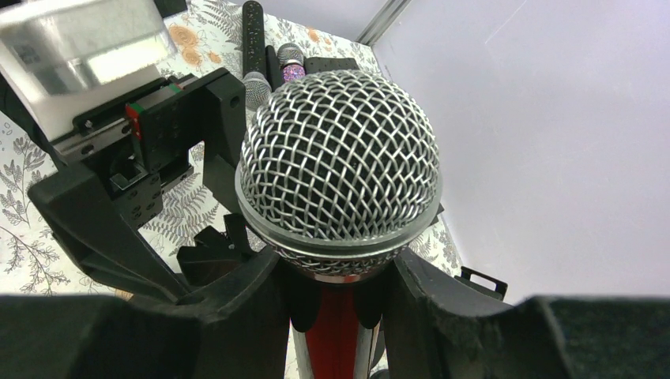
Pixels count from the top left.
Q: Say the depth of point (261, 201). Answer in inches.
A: I'd estimate 3.2 inches.
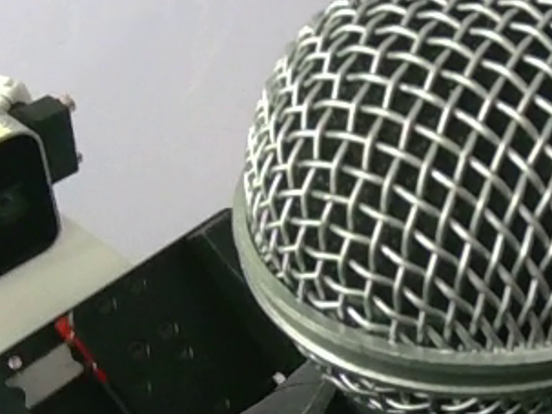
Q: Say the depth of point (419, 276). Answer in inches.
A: I'd estimate 3.0 inches.
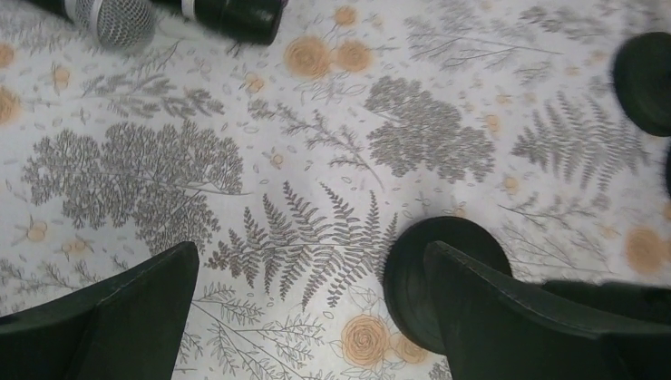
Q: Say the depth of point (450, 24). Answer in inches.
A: I'd estimate 14.7 inches.
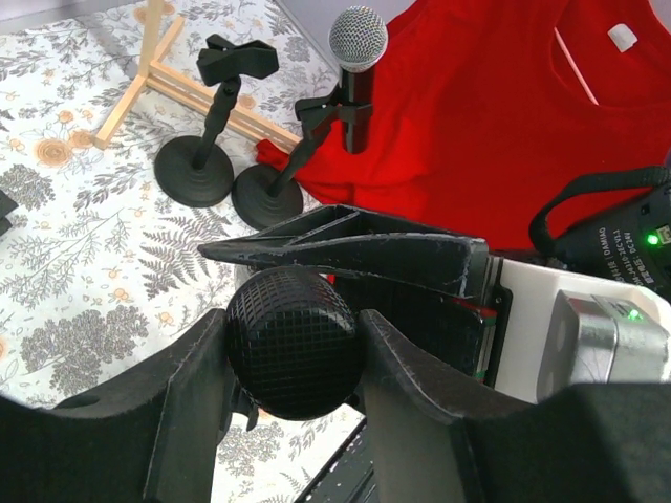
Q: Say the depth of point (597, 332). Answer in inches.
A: I'd estimate 5.2 inches.
